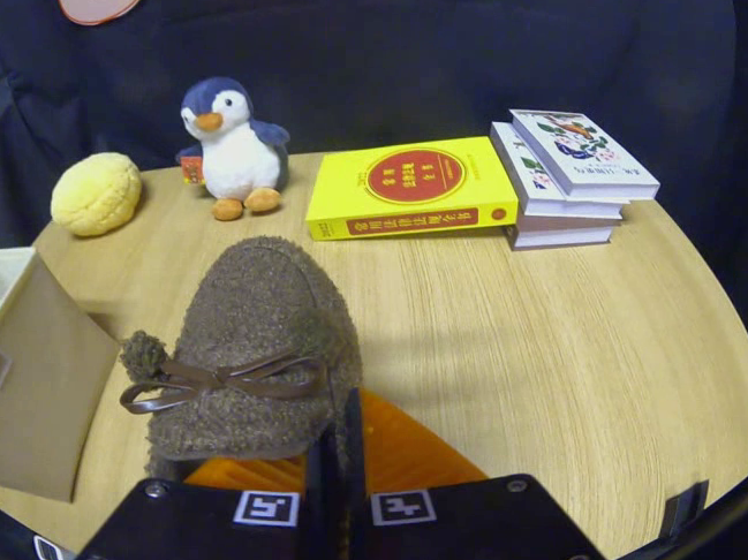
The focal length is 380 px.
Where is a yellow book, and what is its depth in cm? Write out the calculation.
Location: (410, 187)
Opposite edges: (312, 196), (509, 179)
Size in pixels = sqrt((509 - 312)^2 + (196 - 179)^2) = 198 px
Physical size ≈ 26.0 cm
Depth = focal length * physical size / size in pixels = 380 * 26.0 / 198 = 49.9 cm
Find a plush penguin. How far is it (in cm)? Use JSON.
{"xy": [231, 150], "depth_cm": 50.9}
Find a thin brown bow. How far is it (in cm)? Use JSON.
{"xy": [218, 380], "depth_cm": 11.9}
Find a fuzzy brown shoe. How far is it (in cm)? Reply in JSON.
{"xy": [264, 340], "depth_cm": 13.7}
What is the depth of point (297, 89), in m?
0.669
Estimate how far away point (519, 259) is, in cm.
42.5
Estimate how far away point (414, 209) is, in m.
0.437
